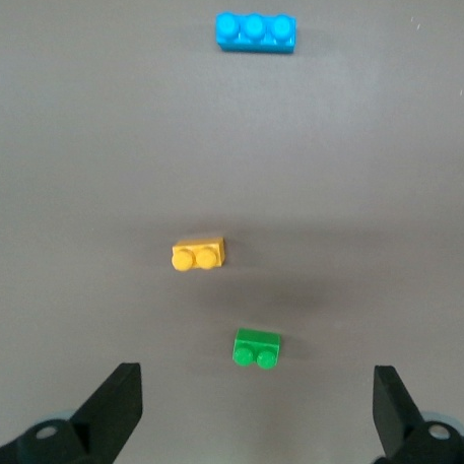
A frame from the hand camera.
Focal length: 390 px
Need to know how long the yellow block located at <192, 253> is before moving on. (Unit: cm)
I'd guess 6.6 cm.
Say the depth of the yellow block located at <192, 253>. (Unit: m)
Looks like 0.515 m.
